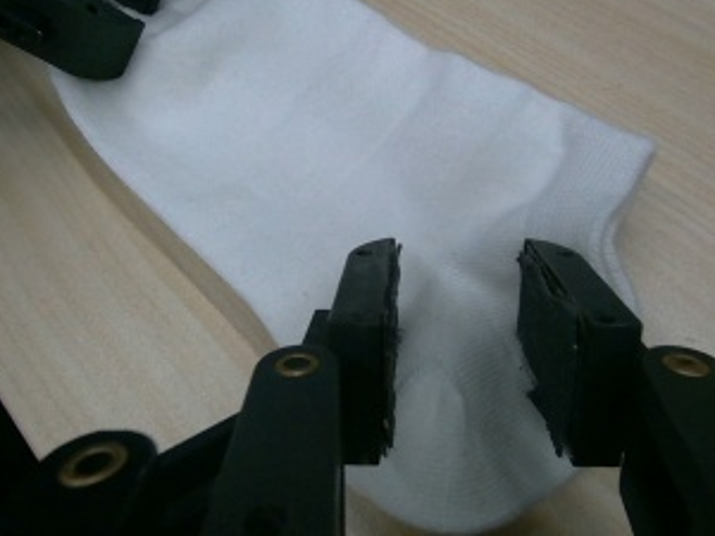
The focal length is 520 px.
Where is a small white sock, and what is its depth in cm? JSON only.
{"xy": [308, 136], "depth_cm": 12.8}
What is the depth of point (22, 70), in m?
0.164
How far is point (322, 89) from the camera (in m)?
0.135
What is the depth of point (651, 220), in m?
0.124
